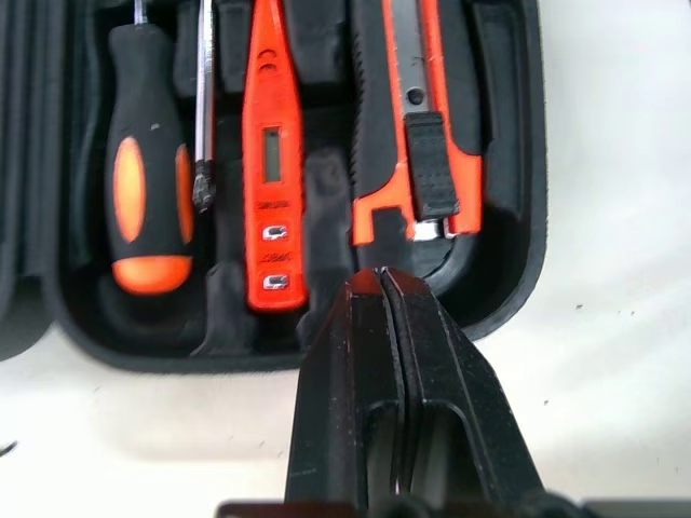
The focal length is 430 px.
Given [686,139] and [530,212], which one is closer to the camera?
[530,212]

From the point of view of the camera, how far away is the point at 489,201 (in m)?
0.122

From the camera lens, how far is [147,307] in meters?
0.126

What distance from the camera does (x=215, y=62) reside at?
13.4 centimetres

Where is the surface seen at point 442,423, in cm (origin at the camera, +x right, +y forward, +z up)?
(1.4, 6.0, -2.3)

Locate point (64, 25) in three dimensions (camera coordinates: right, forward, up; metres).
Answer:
(-0.085, 0.129, 0.072)

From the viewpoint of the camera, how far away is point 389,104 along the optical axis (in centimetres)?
12.3

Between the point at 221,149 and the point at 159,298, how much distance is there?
0.050 meters

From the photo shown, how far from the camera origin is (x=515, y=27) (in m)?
0.122

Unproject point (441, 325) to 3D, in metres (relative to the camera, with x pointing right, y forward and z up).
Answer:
(0.017, 0.073, -0.011)

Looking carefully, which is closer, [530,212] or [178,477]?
[530,212]

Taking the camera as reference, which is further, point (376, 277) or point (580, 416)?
point (580, 416)

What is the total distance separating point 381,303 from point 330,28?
0.094 m

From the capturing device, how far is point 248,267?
122 mm

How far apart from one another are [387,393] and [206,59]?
0.119 m

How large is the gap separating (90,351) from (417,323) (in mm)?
93

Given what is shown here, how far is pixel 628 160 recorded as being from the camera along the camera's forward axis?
14.0 centimetres

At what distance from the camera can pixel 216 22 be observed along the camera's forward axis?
134mm

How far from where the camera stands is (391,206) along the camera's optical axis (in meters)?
0.120

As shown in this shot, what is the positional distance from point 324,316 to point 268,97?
0.220 ft

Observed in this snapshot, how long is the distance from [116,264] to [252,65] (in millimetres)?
71
